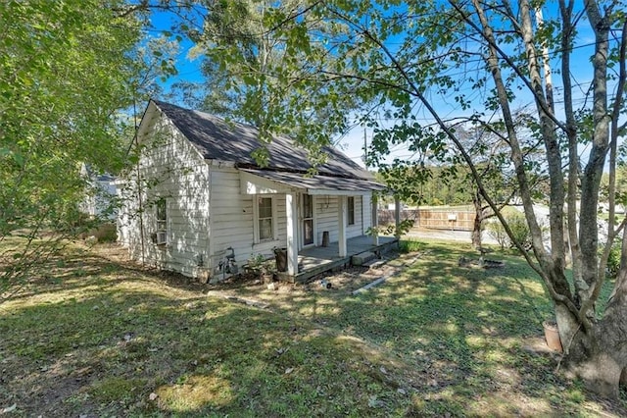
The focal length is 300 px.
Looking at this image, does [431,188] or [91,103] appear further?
[91,103]

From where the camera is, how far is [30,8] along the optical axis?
311 centimetres

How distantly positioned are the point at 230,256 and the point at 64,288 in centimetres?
352

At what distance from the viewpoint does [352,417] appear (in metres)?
2.77

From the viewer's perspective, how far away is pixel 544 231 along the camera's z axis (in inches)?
446

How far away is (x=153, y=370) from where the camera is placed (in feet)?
11.3

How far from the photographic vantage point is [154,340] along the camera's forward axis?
414 cm

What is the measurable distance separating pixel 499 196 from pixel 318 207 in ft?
20.7

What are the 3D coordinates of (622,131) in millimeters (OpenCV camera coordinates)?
(3114, -775, 3070)

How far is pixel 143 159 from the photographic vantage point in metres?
9.73

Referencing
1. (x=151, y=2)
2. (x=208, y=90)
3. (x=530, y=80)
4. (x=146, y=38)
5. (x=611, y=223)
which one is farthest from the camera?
(x=208, y=90)

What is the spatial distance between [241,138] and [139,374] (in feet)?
26.7

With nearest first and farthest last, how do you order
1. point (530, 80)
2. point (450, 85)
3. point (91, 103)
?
point (530, 80)
point (450, 85)
point (91, 103)

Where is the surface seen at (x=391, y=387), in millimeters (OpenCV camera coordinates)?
(826, 1886, 3232)

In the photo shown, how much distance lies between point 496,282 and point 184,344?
752 cm

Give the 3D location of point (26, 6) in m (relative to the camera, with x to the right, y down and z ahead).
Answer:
(-2.88, -2.04, 3.07)

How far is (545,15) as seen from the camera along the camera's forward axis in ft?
14.5

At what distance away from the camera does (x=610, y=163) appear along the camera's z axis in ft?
10.1

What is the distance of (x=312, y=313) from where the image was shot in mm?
5789

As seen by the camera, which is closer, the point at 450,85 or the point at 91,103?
the point at 450,85

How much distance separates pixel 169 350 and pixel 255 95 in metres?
3.34

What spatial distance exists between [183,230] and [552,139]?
27.0ft

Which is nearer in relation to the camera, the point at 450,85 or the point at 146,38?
the point at 450,85
